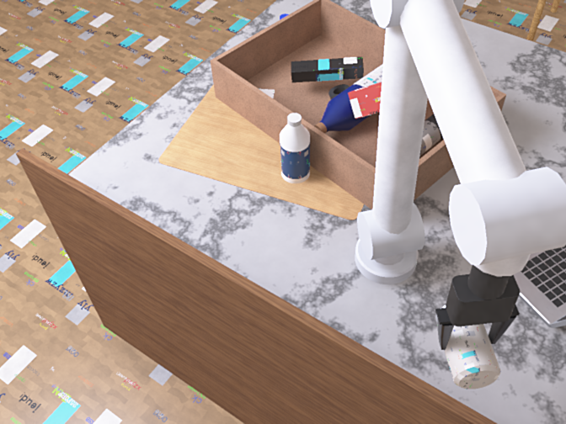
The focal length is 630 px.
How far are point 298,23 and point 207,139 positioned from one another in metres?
0.437

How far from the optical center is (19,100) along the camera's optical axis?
8.760 feet

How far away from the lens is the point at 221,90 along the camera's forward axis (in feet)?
5.358

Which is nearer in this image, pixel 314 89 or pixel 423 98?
pixel 423 98

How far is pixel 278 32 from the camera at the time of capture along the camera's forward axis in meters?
1.697

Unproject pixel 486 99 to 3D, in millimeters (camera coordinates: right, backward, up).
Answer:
(248, -772, 137)

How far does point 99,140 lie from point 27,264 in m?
0.611

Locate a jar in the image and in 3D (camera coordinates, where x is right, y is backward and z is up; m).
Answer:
(472,357), at (0.275, -0.921, -0.211)

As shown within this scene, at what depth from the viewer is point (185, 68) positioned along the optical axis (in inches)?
109.04

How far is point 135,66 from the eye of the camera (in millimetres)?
2789

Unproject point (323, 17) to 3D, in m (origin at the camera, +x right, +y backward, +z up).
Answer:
(0.115, -1.782, 0.550)

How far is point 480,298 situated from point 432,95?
0.275m

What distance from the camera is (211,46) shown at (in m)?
2.864

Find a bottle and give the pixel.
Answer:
(295,151)

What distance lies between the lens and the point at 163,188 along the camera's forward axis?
1.484 metres

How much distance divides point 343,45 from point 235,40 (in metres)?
0.315

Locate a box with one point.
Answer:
(327, 69)

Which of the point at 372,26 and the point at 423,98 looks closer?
the point at 423,98

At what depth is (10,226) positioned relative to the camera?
7.330ft
